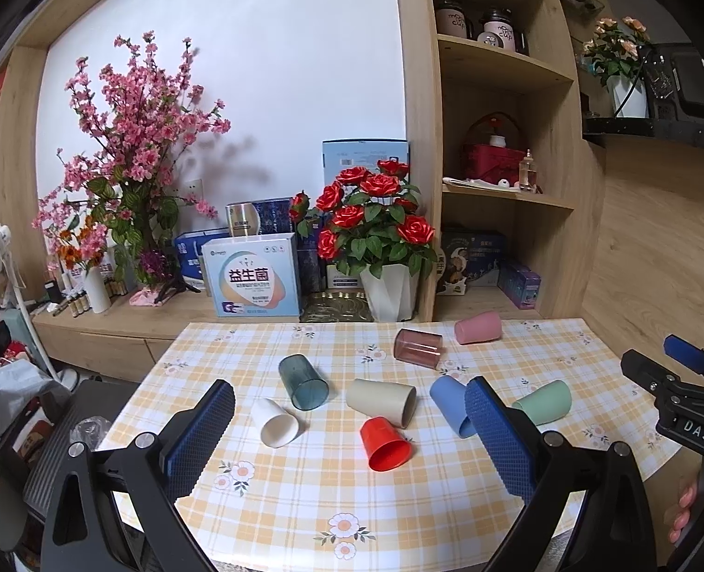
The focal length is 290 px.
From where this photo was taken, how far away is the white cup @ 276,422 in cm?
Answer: 38.4
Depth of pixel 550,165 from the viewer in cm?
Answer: 65.7
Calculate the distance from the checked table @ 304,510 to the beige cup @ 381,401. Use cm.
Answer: 20.3
